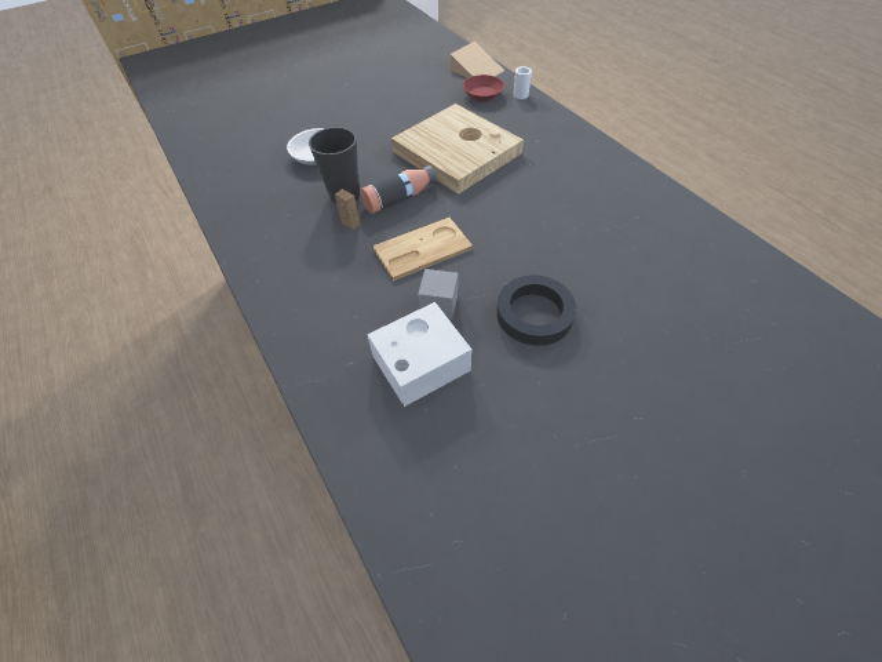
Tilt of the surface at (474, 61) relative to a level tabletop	21°
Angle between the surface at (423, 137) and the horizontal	0°
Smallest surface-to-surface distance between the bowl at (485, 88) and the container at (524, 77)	0.9 inches
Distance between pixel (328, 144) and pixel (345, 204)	5.2 inches
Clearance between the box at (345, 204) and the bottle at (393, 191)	1.1 inches
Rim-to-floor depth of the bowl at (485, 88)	0.7 inches
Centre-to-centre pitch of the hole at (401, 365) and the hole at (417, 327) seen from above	2.4 inches
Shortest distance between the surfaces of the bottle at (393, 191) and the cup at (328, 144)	0.6 inches
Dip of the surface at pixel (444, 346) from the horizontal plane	0°
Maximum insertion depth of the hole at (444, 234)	0.2 inches
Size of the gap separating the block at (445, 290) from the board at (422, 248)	1.7 inches
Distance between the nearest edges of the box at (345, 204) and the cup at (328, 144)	1.3 inches
